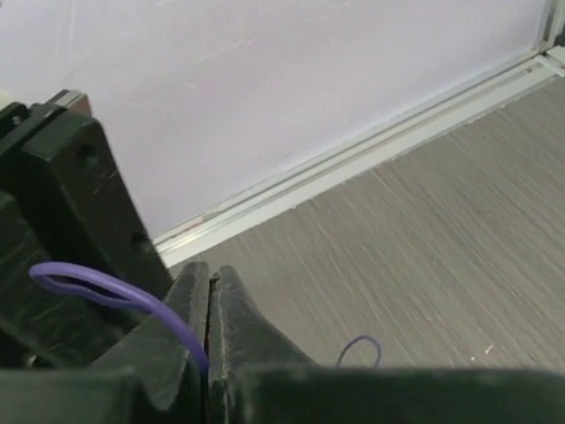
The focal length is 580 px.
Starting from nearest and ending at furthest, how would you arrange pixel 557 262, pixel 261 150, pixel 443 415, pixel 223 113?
pixel 443 415
pixel 557 262
pixel 223 113
pixel 261 150

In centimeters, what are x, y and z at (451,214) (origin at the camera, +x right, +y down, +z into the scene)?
(17.9, 0.2, 64.4)

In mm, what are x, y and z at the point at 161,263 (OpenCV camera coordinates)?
(-38, 16, 181)

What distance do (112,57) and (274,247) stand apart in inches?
10.46

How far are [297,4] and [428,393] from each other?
2.025 feet

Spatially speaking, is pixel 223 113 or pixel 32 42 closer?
pixel 32 42

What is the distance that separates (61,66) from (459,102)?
498mm

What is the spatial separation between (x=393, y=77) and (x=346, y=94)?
6.7cm

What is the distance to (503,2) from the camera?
0.752m

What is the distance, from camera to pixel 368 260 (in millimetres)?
622

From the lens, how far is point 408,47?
0.727 meters

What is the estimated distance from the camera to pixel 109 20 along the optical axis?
52.1 centimetres

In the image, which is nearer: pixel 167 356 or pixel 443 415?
pixel 443 415

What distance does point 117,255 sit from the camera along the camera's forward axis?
0.540 feet

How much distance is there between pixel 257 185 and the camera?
0.751m

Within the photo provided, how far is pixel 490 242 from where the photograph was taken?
0.615 metres

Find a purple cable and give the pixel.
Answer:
(93, 279)

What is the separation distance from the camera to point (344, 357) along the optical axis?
0.560 m
